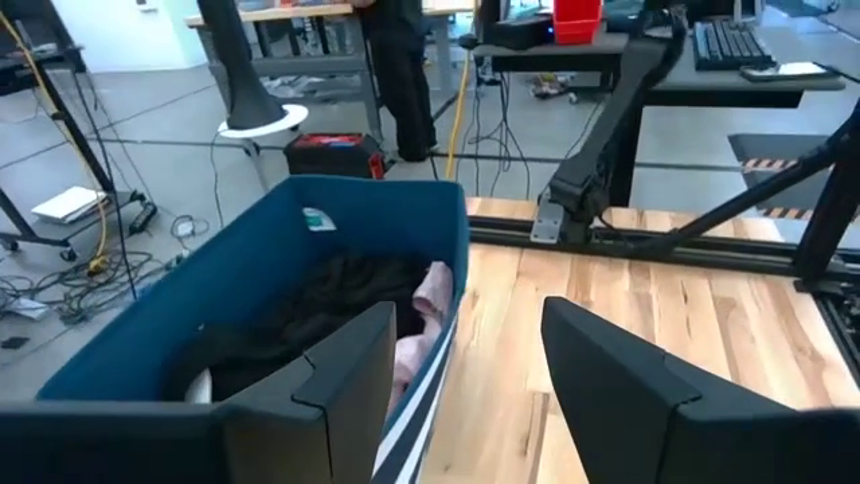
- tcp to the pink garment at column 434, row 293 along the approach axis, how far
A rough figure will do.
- about 37 centimetres
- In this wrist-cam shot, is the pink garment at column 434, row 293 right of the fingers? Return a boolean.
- false
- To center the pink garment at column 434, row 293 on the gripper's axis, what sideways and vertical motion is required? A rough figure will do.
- 1 centimetre to the left, then 17 centimetres down
